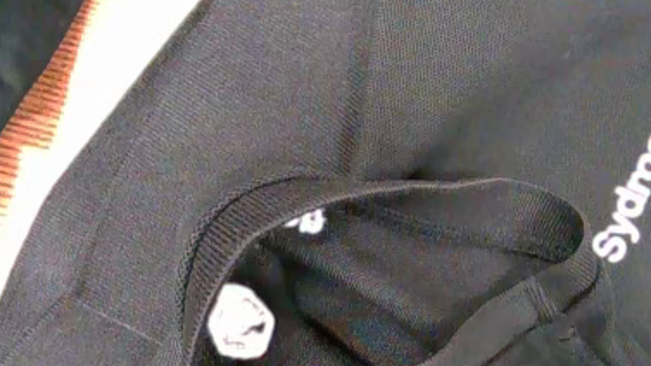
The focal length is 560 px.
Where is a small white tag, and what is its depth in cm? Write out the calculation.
Pixel: (240, 318)
Edges: (227, 357), (254, 295)
Size in pixels = √((254 - 227)² + (357 - 295)²) = 68 px
Actual size ≈ 1.6 cm
Distance from the camera = focal length × actual size / size in pixels = 560 × 1.6 / 68 = 13.2 cm
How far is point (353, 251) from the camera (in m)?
0.15
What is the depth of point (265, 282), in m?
0.14
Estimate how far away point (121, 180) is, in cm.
15.1
